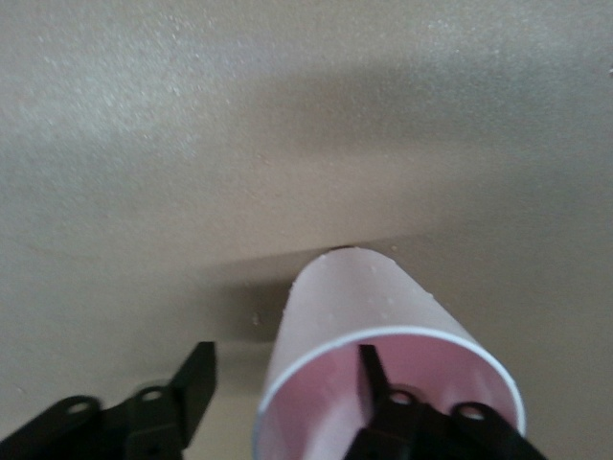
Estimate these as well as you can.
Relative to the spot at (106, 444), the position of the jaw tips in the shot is higher.
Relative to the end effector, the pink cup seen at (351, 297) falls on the right.
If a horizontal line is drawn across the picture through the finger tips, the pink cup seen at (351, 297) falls above it.
